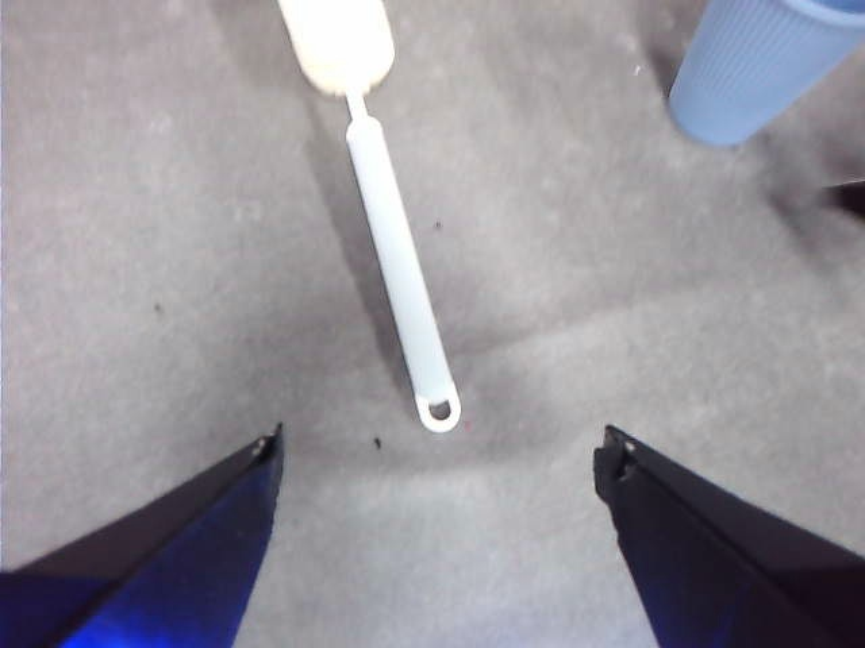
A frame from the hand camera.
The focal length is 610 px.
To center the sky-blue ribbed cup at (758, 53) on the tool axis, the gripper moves 15 centimeters to the right and 9 centimeters up.
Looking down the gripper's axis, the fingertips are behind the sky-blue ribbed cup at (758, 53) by 20 centimeters.
